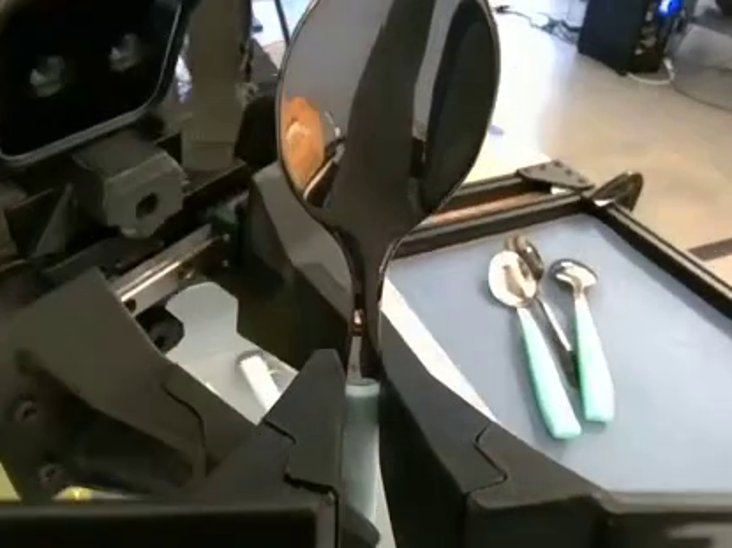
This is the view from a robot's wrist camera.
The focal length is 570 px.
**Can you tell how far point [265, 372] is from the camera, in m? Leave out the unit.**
0.431

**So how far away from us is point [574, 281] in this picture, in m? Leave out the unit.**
0.528

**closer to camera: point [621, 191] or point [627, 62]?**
point [621, 191]

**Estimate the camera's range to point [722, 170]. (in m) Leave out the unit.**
2.579

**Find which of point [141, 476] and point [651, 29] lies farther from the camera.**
point [651, 29]

